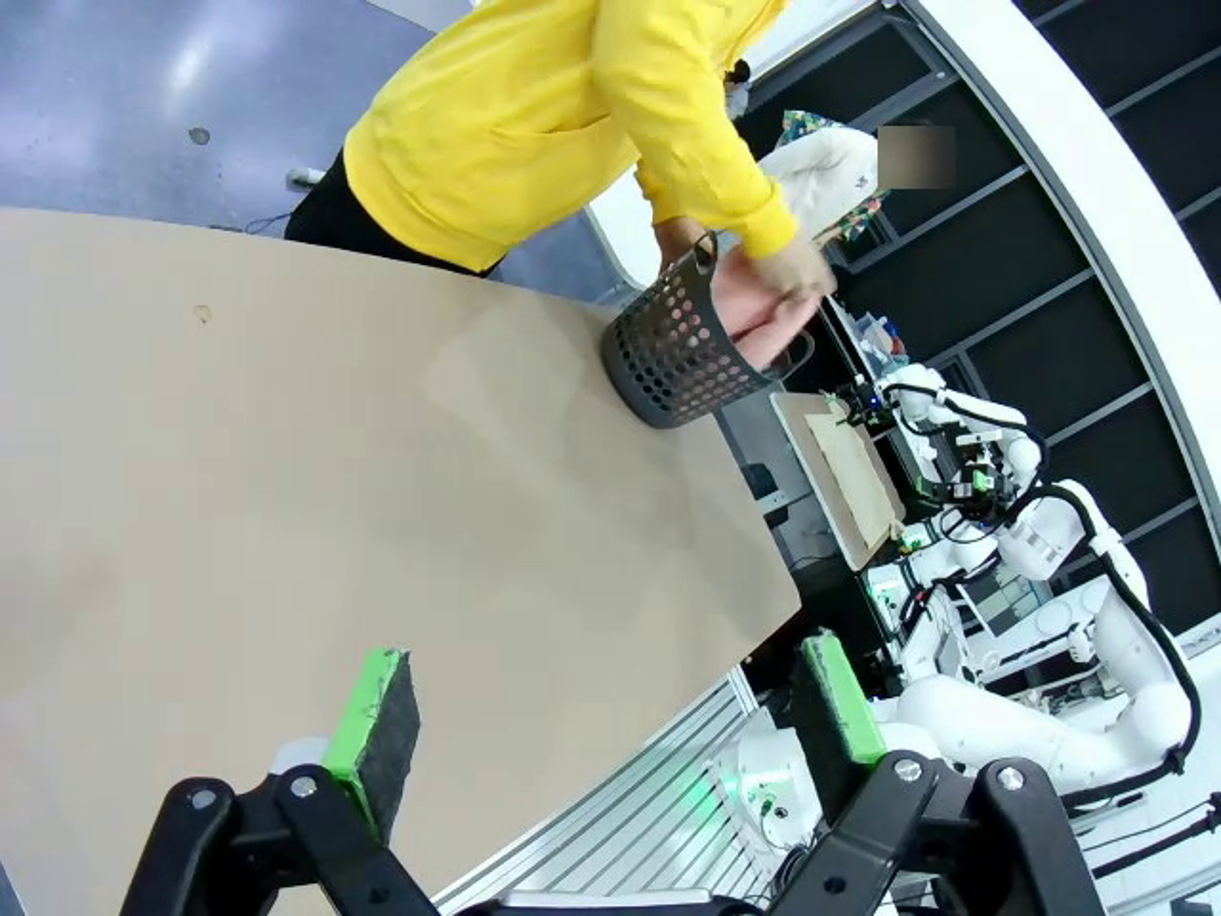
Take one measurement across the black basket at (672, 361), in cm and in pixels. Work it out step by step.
Real size ≈ 19.9 cm
Edge pixels: (652, 285), (708, 411)
Apparent size = √((708 − 652)² + (411 − 285)²) = 138 px
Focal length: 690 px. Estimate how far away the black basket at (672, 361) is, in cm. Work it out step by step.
Depth = focal length × real size ÷ apparent size = 690 × 19.9 ÷ 138 = 99.5 cm
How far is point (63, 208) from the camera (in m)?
1.220
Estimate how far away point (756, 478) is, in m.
2.539
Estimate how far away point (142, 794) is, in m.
0.311
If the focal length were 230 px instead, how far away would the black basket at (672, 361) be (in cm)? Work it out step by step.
Depth = focal length × real size ÷ apparent size = 230 × 19.9 ÷ 138 = 33.2 cm
